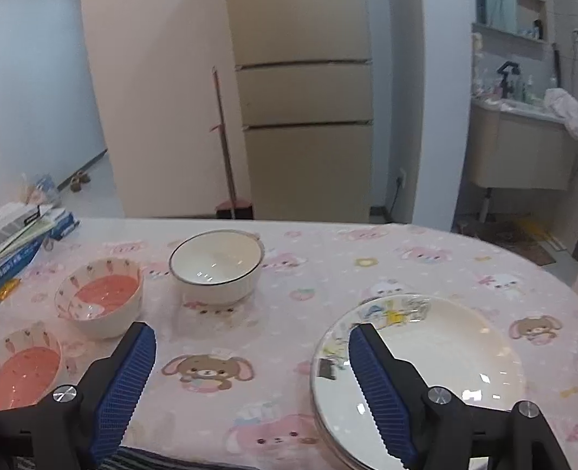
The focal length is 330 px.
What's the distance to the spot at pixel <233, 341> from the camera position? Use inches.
I'd say 14.1 in.
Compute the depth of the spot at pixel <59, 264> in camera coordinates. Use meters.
0.488 m.
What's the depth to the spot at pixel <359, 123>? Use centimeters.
I'd say 124.9 cm.
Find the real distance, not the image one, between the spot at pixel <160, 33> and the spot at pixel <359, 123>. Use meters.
They're about 1.144 m apart.
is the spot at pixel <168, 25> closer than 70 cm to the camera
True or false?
False.
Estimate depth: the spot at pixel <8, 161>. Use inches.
Maybe 78.3 in.
